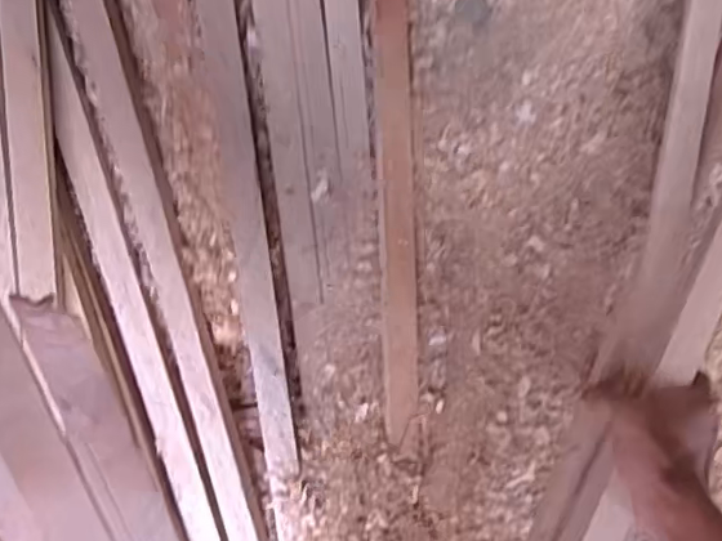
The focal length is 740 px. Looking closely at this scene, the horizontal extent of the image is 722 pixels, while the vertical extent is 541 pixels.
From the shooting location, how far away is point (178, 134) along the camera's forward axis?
56.6 cm

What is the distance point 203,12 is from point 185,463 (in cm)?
34.5

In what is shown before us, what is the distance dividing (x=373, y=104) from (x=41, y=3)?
0.812ft

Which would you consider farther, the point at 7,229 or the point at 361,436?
the point at 361,436

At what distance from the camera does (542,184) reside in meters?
0.59

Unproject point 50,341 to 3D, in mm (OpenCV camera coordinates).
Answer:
(-137, 32, 336)

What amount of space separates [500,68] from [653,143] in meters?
0.14

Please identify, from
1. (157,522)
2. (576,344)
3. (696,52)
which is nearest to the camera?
(157,522)

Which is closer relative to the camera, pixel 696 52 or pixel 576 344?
pixel 696 52

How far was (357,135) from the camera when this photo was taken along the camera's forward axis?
569 mm

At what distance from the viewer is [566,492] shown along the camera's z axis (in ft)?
1.73

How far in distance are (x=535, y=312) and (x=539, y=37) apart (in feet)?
0.72

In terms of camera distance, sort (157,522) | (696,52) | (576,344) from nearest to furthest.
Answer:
(157,522) < (696,52) < (576,344)

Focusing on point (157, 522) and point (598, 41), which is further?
point (598, 41)

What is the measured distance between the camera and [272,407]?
1.907 feet

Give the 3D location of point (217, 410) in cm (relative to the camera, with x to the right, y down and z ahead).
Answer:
(-11.2, 10.9, 58.5)

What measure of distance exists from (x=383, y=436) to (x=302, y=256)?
0.531 feet

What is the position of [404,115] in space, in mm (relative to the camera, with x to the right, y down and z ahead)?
(34, -119, 565)

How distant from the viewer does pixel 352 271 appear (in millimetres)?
588

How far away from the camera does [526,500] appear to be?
615mm

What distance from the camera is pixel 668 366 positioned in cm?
49.3

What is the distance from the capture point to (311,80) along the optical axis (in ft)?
1.83

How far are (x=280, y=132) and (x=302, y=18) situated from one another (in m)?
0.09
